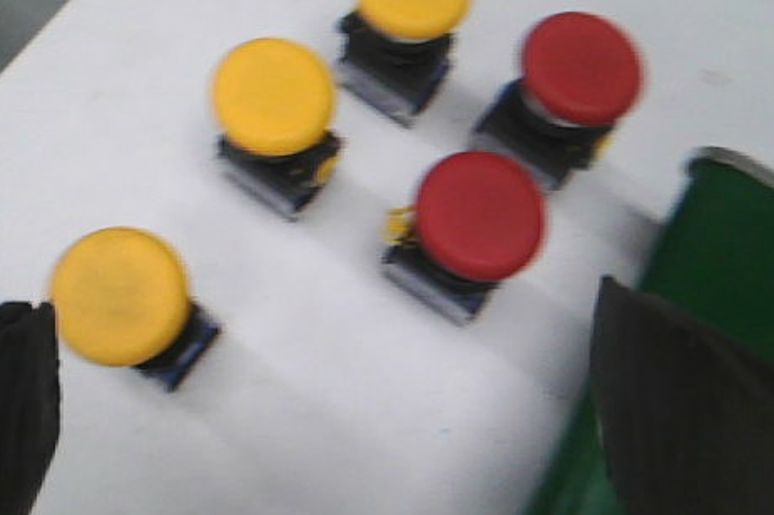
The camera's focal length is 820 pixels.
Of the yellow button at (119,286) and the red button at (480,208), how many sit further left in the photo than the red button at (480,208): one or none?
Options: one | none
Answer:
one
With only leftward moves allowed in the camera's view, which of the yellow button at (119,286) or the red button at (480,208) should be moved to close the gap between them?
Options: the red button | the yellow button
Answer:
the red button
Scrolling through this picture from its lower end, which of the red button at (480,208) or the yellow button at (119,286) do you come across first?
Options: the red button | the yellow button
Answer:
the yellow button
